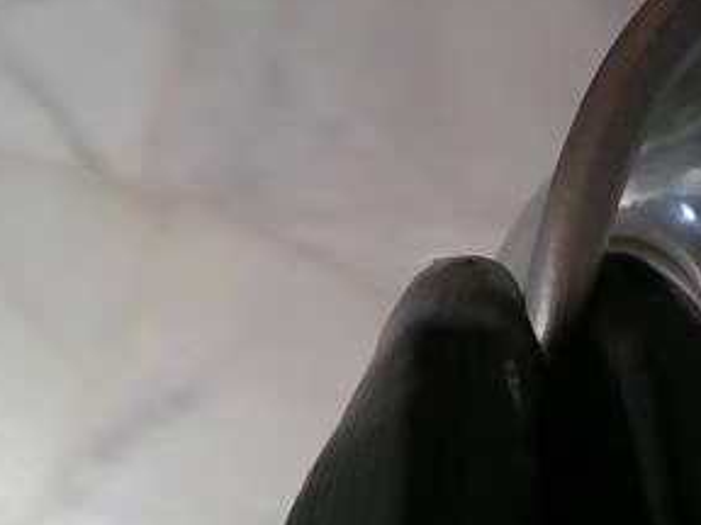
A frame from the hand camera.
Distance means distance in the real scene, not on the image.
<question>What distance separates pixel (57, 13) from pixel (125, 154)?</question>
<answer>141 mm.</answer>
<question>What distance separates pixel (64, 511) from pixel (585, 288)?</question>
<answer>663 mm.</answer>
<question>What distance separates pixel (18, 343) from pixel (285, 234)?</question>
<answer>196 mm.</answer>
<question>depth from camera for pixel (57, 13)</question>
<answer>781 mm.</answer>
